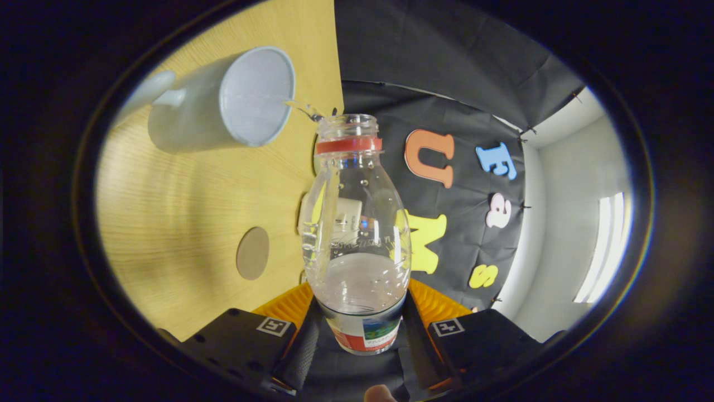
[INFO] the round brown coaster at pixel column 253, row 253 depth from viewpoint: 10.4 inches.
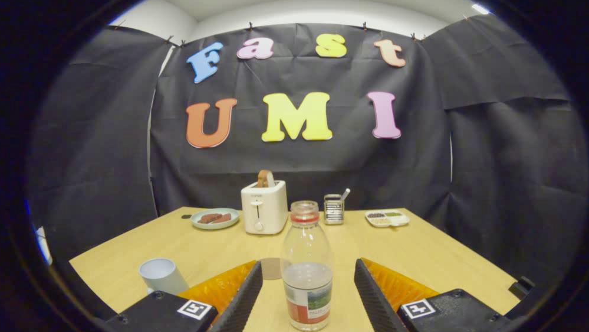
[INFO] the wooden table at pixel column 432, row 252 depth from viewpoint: 13.1 inches.
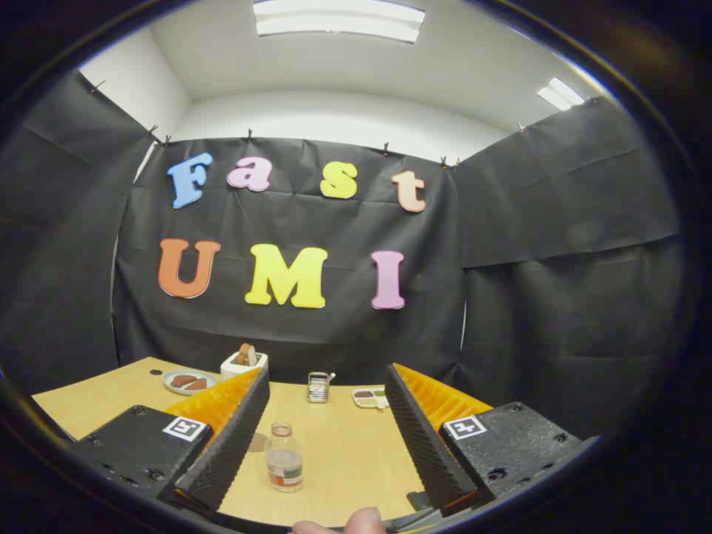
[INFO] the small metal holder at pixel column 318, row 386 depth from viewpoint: 28.4 inches.
